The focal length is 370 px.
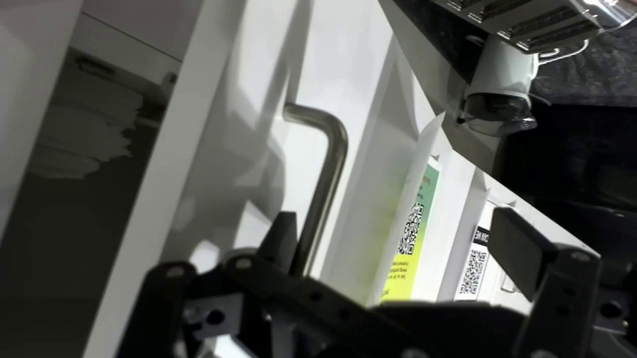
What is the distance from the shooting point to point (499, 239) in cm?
15.3

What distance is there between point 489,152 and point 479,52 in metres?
0.41

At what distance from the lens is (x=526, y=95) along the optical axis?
93.8cm

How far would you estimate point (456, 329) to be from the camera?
0.287 ft

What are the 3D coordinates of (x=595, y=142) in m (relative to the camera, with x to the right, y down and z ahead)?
(0.936, -0.127, 1.248)

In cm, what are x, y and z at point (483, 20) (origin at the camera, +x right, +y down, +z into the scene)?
(31.0, -30.5, 69.8)

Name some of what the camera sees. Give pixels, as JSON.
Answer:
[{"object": "metal handle", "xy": [322, 194]}]

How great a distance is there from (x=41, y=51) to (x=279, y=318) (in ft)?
0.57

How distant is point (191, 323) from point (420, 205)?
380mm

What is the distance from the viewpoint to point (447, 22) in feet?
3.19

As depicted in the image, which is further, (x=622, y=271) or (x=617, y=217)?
(x=617, y=217)

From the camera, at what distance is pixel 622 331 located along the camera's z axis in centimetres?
11.4

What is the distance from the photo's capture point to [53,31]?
175 millimetres

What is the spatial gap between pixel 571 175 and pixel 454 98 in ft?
1.89

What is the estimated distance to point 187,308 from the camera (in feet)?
0.31

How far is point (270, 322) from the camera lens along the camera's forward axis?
10.5 cm

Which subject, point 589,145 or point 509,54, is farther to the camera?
point 589,145

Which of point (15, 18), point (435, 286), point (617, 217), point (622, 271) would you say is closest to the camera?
point (622, 271)
